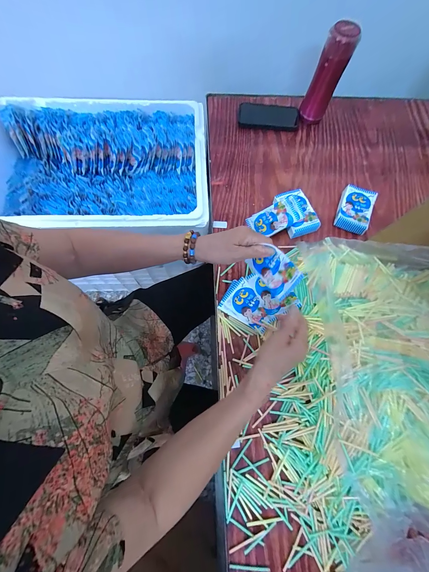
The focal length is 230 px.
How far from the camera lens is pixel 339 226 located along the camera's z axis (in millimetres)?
536

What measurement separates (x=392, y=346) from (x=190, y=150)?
662 mm

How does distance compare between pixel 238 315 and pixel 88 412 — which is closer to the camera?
pixel 88 412

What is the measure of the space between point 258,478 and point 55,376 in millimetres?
364

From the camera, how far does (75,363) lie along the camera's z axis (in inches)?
9.40

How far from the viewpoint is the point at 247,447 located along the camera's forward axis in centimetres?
39.4

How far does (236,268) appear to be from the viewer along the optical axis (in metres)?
0.500

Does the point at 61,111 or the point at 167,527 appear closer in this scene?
the point at 167,527

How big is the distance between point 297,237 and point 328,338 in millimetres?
238

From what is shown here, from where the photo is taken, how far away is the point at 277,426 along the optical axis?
39.8 centimetres

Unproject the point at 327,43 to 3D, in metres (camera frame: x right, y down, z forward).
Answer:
(0.249, -0.532, 0.500)

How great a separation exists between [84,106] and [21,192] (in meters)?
0.300

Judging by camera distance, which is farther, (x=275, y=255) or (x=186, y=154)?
(x=186, y=154)

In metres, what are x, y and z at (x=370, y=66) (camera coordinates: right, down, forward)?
(0.522, -0.736, 0.762)

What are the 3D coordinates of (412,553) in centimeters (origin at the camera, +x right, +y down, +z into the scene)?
(23.0, 30.9, 26.3)

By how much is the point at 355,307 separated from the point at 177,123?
653mm

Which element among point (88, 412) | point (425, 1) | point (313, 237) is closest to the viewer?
point (88, 412)

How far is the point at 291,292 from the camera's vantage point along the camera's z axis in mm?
448

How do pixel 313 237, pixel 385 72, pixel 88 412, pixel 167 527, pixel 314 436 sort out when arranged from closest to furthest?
pixel 88 412 < pixel 167 527 < pixel 314 436 < pixel 313 237 < pixel 385 72

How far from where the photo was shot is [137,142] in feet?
2.080

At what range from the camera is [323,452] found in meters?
0.368

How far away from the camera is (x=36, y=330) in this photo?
0.682ft

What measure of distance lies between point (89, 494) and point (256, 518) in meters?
0.308
